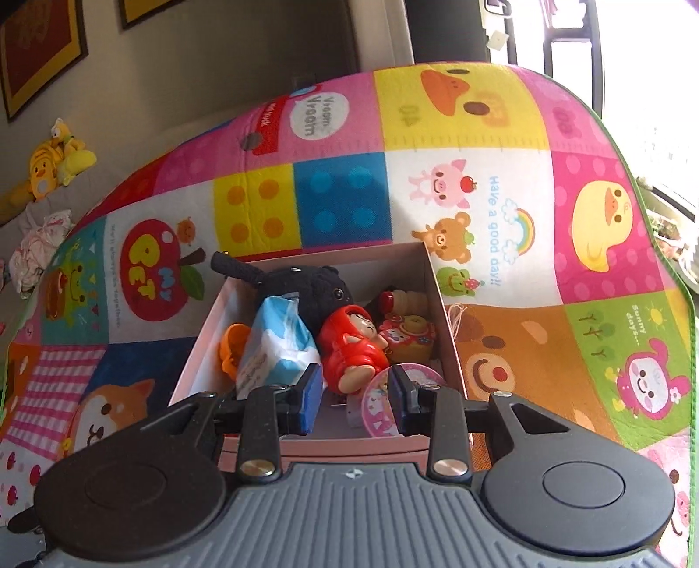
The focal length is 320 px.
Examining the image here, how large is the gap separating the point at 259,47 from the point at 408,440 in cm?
121.2

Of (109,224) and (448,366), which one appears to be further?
(109,224)

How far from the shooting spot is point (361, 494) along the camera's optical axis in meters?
0.050

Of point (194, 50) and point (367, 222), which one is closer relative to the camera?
point (367, 222)

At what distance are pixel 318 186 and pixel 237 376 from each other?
0.212 meters

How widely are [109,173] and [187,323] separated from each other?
938 mm

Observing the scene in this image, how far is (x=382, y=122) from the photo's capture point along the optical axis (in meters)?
0.331

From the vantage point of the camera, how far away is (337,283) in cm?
29.1

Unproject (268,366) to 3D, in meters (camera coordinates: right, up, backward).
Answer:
(-0.053, -0.054, -0.205)

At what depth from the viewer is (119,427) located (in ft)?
0.825

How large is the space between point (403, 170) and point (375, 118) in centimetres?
7.1

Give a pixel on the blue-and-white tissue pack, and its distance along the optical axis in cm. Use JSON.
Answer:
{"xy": [279, 347], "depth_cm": 20.8}

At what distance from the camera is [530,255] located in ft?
1.121

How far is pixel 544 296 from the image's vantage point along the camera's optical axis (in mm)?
337

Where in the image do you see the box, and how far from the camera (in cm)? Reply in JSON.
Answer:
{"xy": [444, 323], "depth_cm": 21.5}

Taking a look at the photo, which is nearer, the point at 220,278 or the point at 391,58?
the point at 220,278

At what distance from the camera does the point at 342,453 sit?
0.533ft

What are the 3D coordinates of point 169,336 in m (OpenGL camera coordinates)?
(-0.225, -0.064, -0.360)

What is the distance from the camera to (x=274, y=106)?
378mm
